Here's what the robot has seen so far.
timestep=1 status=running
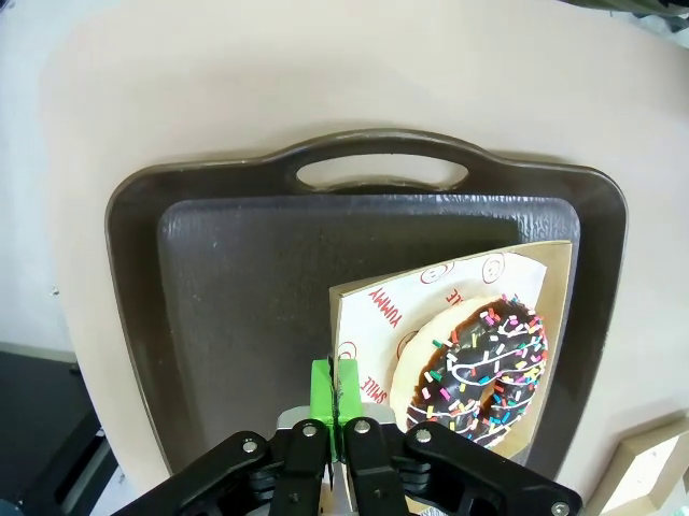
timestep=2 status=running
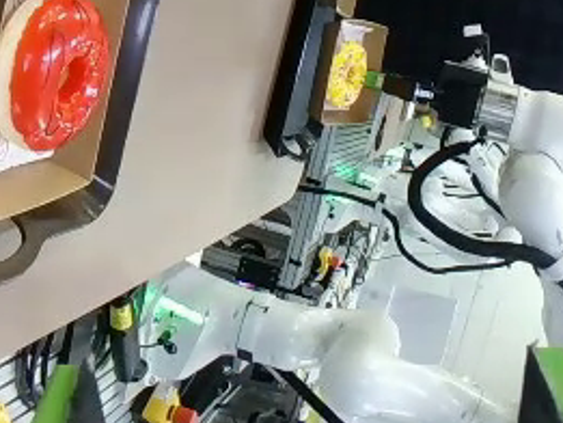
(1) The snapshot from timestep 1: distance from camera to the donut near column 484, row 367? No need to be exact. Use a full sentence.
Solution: Seen from the camera, the donut near column 484, row 367 lies at a depth of 16cm.
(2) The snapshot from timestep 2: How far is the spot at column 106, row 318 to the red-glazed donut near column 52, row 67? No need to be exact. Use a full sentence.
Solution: Measured in 3D, the distance from the spot at column 106, row 318 to the red-glazed donut near column 52, row 67 is 71cm.
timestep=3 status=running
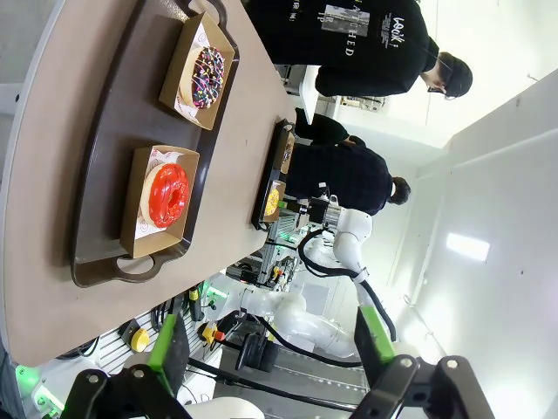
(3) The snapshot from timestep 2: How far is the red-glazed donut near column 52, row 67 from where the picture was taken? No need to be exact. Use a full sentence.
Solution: The red-glazed donut near column 52, row 67 lies at roughly 41cm from the camera.
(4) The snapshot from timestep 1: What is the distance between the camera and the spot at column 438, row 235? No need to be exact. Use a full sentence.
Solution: From where the picture was taken, the spot at column 438, row 235 is about 21cm away.
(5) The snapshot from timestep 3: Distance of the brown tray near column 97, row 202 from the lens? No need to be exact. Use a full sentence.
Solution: Seen from the camera, the brown tray near column 97, row 202 lies at a depth of 32cm.
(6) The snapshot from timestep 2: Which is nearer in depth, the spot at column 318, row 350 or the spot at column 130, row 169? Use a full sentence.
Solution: Of the spot at column 318, row 350 and the spot at column 130, row 169, the shallower in depth is the spot at column 130, row 169.
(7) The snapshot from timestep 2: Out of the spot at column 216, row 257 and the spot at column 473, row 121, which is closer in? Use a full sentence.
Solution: Out of the spot at column 216, row 257 and the spot at column 473, row 121, closest to the camera is the spot at column 473, row 121.
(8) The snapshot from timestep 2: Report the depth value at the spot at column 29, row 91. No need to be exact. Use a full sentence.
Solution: Looking through the camera, the spot at column 29, row 91 is about 40cm away.
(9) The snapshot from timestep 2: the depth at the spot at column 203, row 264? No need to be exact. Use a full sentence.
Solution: By my estimate, the spot at column 203, row 264 is 264cm from the camera.
